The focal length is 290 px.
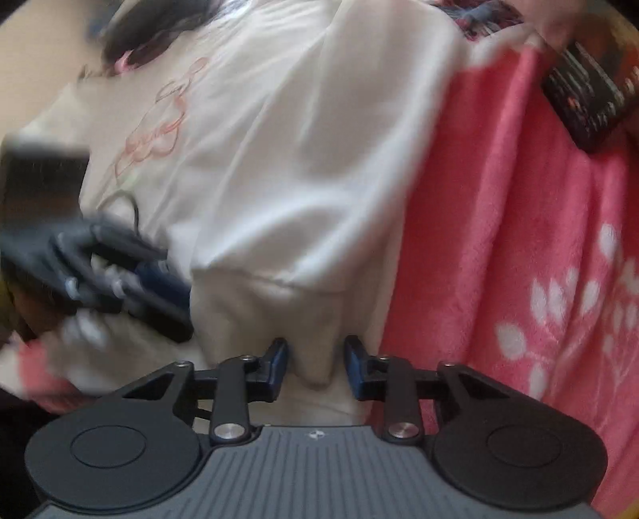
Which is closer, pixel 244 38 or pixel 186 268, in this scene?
pixel 186 268

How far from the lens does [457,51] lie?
166 mm

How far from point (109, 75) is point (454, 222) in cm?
73.2

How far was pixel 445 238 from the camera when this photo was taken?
14.6 cm

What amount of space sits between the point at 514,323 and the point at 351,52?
18.7cm

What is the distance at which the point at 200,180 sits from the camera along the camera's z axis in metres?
0.221

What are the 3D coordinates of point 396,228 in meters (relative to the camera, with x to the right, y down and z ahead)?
(0.038, -0.021, 0.142)

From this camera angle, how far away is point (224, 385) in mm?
73

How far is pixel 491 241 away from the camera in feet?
0.449

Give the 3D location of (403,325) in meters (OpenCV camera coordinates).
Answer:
(0.042, 0.027, 0.141)

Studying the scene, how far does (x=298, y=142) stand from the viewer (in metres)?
0.162

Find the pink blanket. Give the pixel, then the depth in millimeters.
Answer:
[518,239], 133 millimeters

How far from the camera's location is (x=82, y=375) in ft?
0.736

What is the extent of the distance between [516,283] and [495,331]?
2.8cm

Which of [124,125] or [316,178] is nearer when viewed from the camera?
[316,178]

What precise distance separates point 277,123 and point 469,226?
5.06 inches

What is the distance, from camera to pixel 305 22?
0.245 metres

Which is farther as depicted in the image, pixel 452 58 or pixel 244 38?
pixel 244 38
